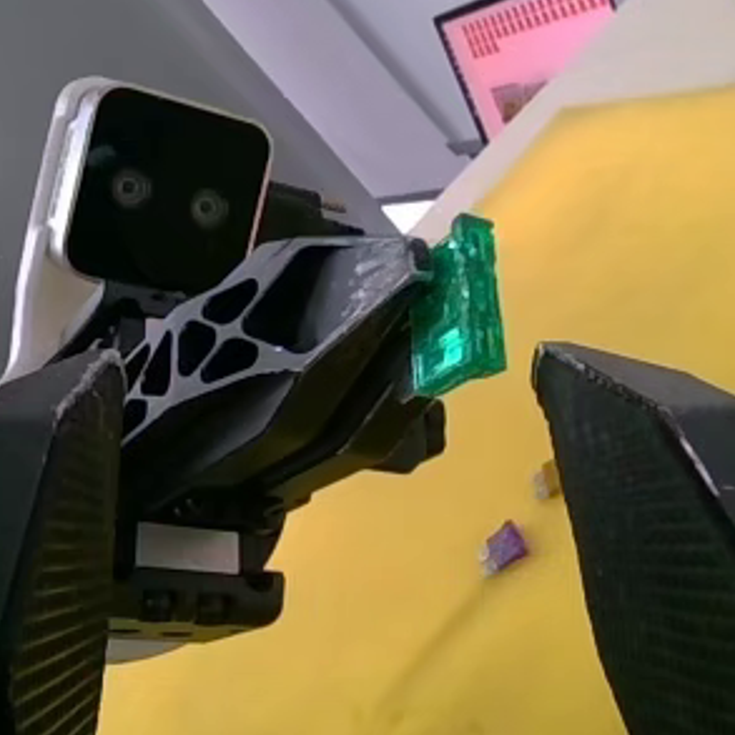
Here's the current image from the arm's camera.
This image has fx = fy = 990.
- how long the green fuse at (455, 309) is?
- Roughly 0.018 m.
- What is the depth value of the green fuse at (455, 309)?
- Roughly 0.103 m.
